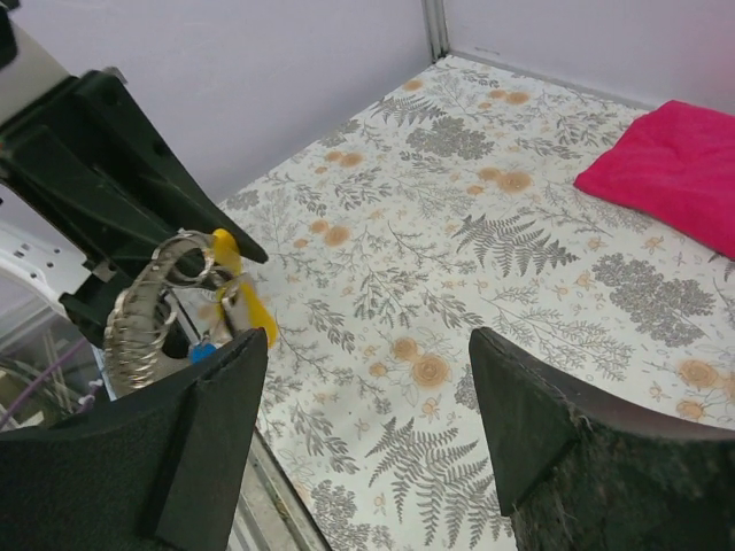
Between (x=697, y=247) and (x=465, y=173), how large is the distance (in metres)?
0.309

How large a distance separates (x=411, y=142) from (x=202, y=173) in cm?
38.0

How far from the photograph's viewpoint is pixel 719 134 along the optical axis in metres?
0.561

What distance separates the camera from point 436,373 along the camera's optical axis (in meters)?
0.478

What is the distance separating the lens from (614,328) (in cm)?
46.0

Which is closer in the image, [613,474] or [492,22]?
[613,474]

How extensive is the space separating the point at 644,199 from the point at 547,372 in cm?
53.5

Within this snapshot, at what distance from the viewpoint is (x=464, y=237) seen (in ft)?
1.942

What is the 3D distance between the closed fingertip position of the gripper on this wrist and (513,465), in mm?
61

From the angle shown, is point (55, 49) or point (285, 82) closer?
point (55, 49)

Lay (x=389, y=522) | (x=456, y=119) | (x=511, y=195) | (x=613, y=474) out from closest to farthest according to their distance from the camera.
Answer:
1. (x=613, y=474)
2. (x=389, y=522)
3. (x=511, y=195)
4. (x=456, y=119)

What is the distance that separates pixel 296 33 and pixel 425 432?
0.699 metres

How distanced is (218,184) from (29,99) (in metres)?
0.649

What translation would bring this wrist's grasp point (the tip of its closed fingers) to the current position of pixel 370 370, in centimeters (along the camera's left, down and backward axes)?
(0.1, 8.1, -35.2)

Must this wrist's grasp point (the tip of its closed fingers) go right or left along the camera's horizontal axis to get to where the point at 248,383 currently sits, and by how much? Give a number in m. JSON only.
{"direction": "left", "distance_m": 0.034}

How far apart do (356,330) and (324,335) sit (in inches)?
1.60

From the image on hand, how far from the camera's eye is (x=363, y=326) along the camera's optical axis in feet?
1.775

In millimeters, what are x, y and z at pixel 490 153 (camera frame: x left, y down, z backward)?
(-183, -196, -688)

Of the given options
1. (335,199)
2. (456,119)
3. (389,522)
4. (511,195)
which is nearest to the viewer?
(389,522)

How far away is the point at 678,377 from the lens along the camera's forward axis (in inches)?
16.33

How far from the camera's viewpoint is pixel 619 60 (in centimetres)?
68.2

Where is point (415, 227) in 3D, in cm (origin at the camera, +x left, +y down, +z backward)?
(-6.0, -7.3, -62.6)

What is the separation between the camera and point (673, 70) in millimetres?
631

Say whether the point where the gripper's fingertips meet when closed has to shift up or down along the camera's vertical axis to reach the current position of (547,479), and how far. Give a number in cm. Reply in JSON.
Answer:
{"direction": "down", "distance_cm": 2.0}

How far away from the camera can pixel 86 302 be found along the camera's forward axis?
0.464m

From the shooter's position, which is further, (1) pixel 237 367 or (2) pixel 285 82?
(2) pixel 285 82

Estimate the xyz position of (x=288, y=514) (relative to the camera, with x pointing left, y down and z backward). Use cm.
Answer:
(7.9, 22.3, -42.5)
